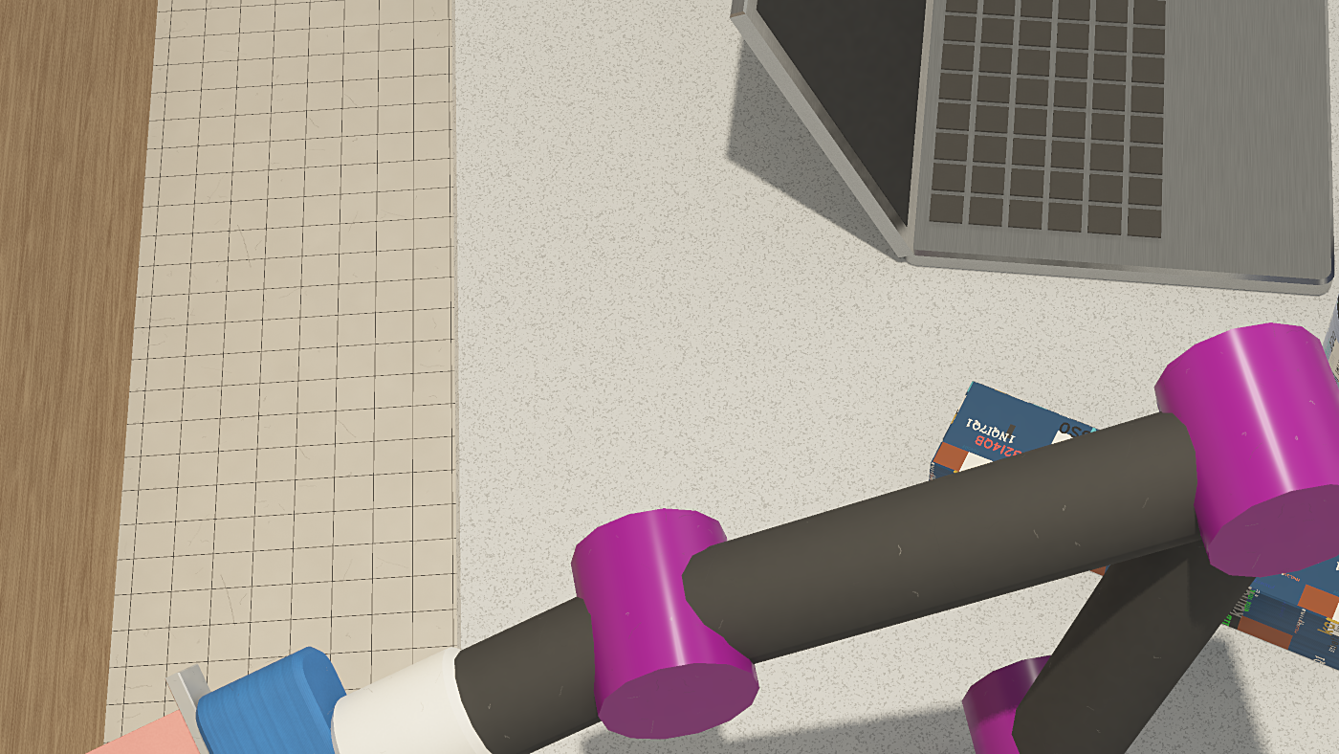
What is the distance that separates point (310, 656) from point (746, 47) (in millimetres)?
529

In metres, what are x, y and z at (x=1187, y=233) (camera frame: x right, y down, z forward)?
(0.248, -0.069, 1.237)

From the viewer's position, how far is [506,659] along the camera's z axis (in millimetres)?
870

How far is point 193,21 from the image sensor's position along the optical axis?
2.24 metres

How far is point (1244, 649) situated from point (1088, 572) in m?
0.08

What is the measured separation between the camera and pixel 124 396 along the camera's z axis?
2020 mm

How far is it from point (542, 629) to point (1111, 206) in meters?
0.49

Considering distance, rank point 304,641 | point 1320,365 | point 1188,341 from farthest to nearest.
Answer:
1. point 304,641
2. point 1188,341
3. point 1320,365

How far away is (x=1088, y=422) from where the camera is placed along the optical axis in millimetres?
1196

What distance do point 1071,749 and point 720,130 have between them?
0.47 meters

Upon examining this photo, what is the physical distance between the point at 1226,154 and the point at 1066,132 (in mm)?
78

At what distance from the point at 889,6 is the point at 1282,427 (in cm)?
53.1

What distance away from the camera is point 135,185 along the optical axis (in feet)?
6.93

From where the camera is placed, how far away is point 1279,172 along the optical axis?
4.117ft

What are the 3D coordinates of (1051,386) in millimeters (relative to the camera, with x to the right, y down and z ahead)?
(179, 4, 1208)

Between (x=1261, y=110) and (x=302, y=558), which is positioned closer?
(x=1261, y=110)

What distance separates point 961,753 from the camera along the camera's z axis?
1108 mm

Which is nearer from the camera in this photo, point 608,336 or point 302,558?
point 608,336

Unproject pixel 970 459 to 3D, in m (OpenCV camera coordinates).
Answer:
(0.133, 0.037, 1.142)

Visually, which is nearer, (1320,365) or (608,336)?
(1320,365)

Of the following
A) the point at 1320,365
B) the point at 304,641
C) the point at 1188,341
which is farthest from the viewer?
the point at 304,641

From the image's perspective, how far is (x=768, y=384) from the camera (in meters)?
1.21

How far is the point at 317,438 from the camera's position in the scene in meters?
2.01
